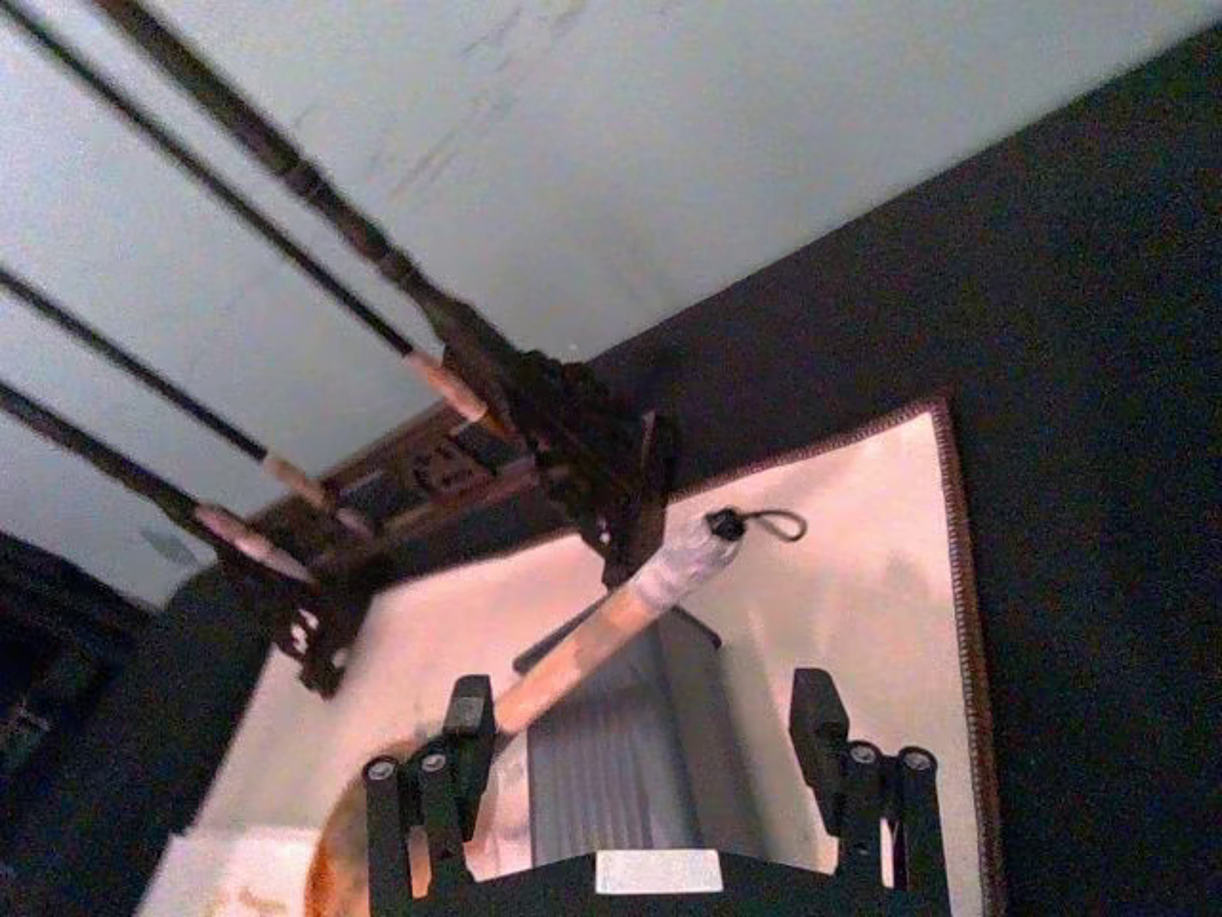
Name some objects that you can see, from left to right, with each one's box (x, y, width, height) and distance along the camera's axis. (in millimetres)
white felt mat: [197, 413, 784, 502], 251 mm
wooden handled brush: [306, 514, 437, 403], 330 mm

